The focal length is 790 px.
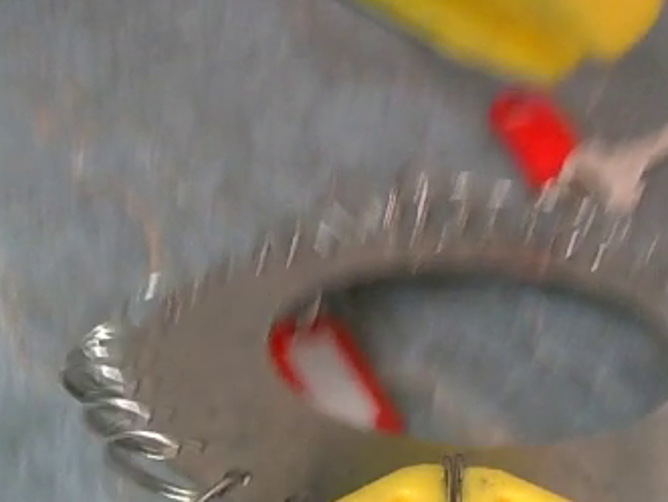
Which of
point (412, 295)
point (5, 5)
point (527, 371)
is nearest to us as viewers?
point (527, 371)

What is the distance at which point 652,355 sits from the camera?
0.202 m

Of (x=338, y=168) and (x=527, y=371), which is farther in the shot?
(x=338, y=168)

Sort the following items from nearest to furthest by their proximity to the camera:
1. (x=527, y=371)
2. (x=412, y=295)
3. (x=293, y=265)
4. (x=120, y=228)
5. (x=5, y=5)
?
1. (x=293, y=265)
2. (x=527, y=371)
3. (x=412, y=295)
4. (x=120, y=228)
5. (x=5, y=5)

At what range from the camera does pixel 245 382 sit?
0.478ft

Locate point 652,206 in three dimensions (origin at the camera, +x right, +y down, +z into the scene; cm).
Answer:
(9.8, -1.4, 23.3)

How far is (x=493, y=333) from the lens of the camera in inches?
8.40

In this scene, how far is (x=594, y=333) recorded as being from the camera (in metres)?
0.209

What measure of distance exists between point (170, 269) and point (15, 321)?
0.144 feet

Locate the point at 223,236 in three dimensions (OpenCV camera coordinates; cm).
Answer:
(-3.3, -0.5, 24.8)

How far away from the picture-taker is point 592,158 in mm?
246

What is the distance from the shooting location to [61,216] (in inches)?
10.33

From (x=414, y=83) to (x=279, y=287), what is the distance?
13.2 cm

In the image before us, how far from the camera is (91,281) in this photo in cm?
24.4

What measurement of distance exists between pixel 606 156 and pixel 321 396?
0.401 ft

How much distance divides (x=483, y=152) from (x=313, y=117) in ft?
0.200

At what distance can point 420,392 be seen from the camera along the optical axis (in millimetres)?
206

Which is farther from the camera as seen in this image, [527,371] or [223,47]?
[223,47]

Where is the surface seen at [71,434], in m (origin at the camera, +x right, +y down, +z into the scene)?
(-0.065, 0.046, 0.214)

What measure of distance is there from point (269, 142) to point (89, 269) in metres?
0.070

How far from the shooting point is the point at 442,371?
209 mm

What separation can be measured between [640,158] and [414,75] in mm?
88

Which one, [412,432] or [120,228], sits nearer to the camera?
[412,432]
